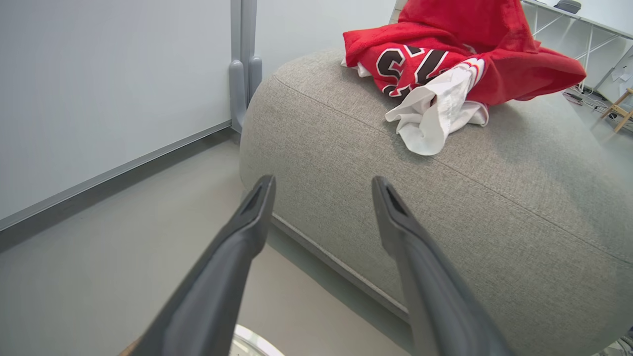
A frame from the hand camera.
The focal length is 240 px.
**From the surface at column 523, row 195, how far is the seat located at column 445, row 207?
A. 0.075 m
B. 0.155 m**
A

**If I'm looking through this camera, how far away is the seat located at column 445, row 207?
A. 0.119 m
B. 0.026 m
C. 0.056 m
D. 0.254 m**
D

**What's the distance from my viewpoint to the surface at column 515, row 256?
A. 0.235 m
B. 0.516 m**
A

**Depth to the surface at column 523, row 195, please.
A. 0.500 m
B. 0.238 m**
B

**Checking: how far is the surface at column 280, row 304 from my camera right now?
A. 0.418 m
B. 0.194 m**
A

